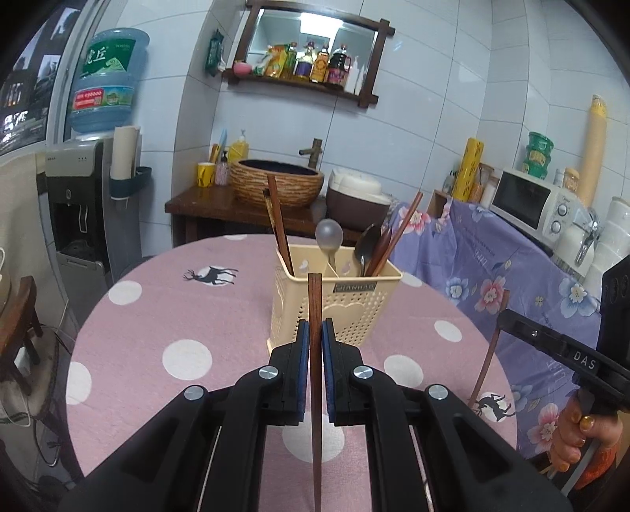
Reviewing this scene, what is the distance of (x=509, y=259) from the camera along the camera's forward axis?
2.292 feet

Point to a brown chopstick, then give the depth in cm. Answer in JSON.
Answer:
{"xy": [315, 299], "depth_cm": 12.2}

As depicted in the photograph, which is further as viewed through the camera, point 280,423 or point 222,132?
point 222,132

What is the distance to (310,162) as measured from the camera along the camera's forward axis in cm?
107.0

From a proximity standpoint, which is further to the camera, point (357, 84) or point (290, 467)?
point (357, 84)

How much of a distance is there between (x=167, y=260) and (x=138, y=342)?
227mm

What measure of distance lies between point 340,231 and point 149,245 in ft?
3.093

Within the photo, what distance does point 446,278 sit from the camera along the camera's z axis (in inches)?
37.39

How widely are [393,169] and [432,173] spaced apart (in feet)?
0.836

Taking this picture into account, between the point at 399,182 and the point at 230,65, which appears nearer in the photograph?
the point at 230,65

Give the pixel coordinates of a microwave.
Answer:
(528, 200)

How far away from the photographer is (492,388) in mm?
310

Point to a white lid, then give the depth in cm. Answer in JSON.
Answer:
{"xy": [355, 183], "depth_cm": 75.3}

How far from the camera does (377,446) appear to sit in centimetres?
4.8

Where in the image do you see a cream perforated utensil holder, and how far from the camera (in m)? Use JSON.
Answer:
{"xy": [335, 303], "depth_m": 0.256}

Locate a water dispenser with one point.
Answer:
(79, 212)

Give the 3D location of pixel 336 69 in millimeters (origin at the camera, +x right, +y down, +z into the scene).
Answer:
(92, -873, 819)

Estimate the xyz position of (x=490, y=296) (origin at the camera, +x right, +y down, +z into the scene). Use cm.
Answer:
(65.6, 12.1, 73.2)

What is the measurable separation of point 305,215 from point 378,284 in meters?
0.654

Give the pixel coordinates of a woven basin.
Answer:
(280, 179)

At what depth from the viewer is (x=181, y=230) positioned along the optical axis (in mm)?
898

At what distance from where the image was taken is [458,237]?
3.310 ft

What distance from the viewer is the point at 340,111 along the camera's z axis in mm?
1024
